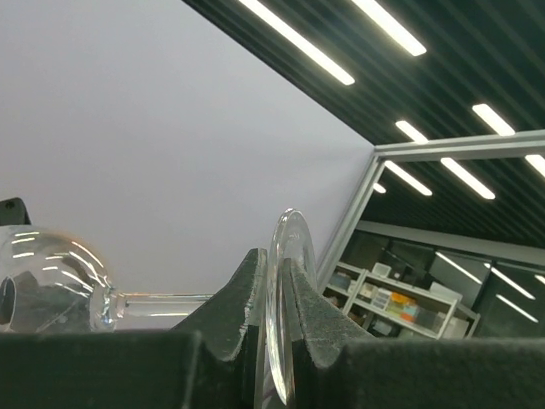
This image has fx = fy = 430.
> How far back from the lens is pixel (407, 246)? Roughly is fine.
500 cm.
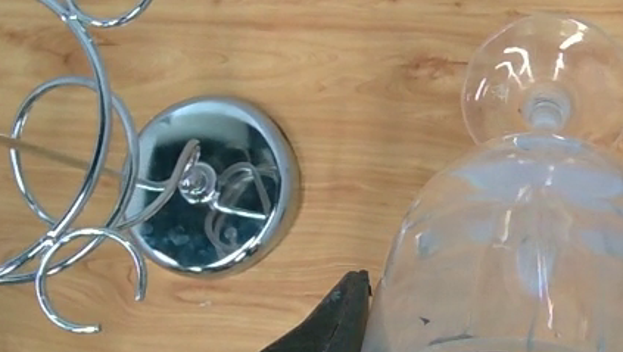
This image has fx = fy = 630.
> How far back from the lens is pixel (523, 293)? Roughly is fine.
10 cm.
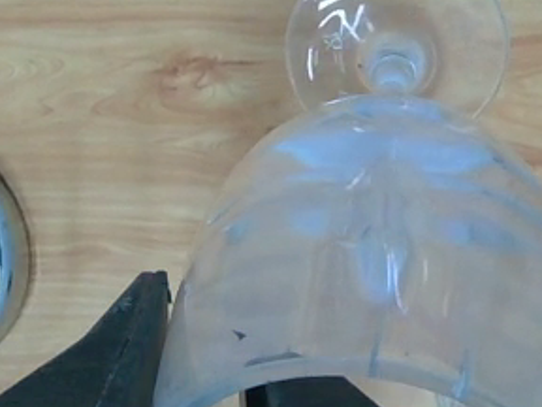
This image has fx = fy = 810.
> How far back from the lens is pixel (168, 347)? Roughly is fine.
11 cm.
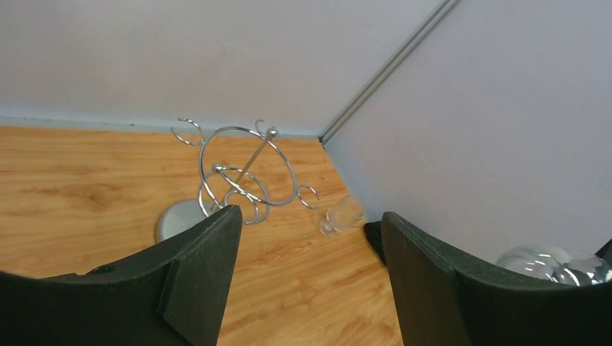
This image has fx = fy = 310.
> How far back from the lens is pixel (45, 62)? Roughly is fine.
49 cm.
